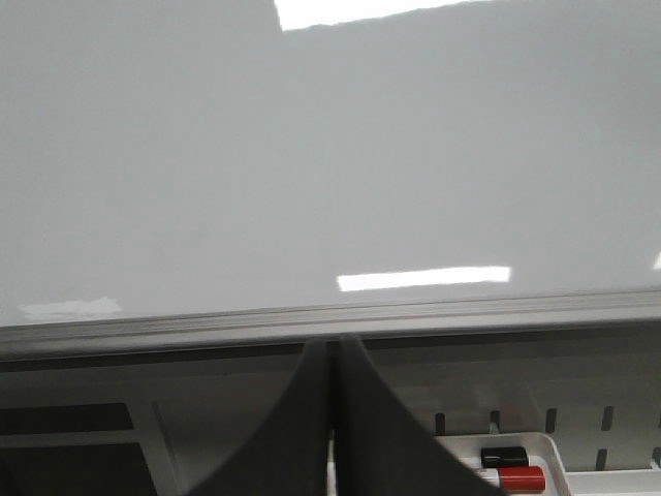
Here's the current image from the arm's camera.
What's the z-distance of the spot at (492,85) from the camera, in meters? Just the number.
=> 0.306
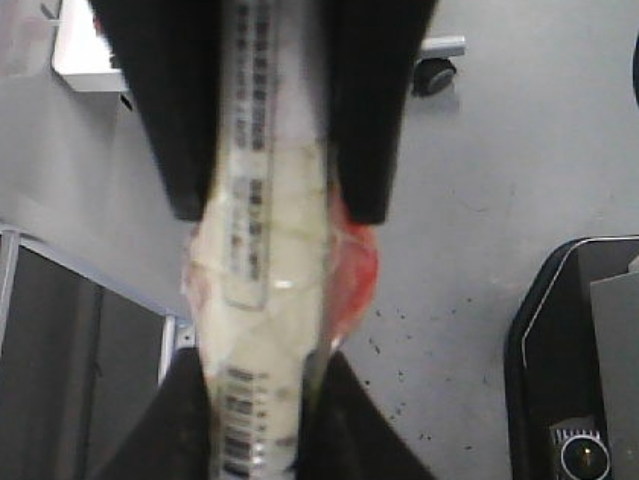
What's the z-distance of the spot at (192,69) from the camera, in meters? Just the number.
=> 0.083
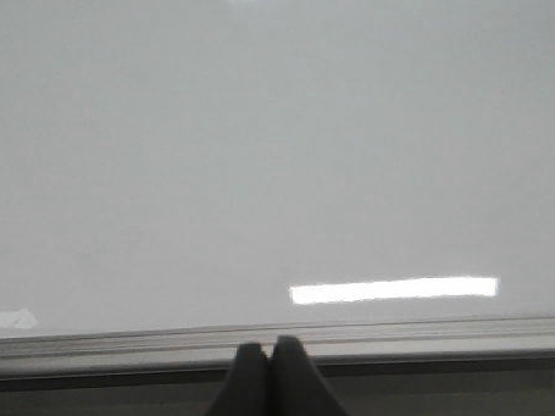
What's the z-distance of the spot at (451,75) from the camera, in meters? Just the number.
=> 0.314
